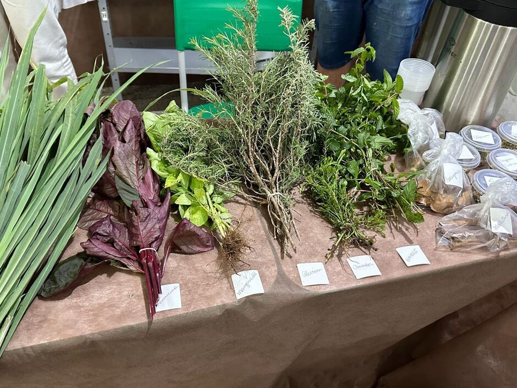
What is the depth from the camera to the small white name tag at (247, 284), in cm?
82.0
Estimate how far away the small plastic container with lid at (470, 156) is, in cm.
106.5
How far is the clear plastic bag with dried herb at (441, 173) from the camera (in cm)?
99.7
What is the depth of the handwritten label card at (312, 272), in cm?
85.7
